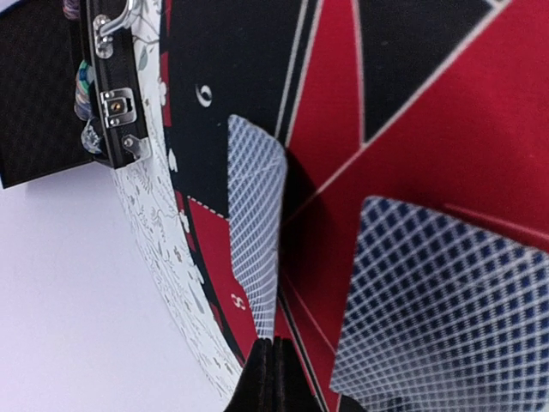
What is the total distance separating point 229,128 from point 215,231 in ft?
0.20

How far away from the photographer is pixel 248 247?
0.11m

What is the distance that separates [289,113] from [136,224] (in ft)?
1.24

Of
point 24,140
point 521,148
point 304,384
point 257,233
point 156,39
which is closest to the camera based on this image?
point 521,148

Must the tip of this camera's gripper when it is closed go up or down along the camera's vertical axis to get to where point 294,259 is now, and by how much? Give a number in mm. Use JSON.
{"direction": "up", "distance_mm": 32}

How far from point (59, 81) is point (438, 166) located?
18.11 inches

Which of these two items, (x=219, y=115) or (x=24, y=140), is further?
(x=24, y=140)

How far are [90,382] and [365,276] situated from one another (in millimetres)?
458

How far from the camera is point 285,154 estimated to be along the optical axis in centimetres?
8.2

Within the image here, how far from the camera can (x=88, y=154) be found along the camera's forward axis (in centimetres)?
35.1

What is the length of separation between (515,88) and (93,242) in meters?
0.52

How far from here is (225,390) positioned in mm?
331

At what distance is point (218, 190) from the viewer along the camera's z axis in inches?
5.18

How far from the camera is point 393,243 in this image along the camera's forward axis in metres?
0.06

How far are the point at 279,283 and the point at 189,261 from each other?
0.421ft

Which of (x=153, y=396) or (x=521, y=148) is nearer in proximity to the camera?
(x=521, y=148)

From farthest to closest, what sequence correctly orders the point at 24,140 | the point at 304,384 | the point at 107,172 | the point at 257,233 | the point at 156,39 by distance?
the point at 107,172, the point at 24,140, the point at 156,39, the point at 257,233, the point at 304,384

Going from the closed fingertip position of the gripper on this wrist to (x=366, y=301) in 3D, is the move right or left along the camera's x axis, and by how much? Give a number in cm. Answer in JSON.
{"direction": "right", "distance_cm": 2.4}

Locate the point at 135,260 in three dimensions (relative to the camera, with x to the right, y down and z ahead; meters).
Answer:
(-0.226, 0.096, 0.441)

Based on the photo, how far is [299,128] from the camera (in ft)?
0.26

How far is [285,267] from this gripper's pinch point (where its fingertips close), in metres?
0.03

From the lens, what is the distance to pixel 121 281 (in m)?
0.42

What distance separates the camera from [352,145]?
0.07m

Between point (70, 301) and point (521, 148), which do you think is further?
point (70, 301)

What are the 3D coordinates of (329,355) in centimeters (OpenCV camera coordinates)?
(2.3, 6.1, 10.3)

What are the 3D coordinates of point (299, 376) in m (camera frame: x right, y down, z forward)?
(0.007, 0.046, 0.068)

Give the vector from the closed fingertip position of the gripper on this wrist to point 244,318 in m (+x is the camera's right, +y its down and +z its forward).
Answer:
(-0.016, 0.015, 0.066)
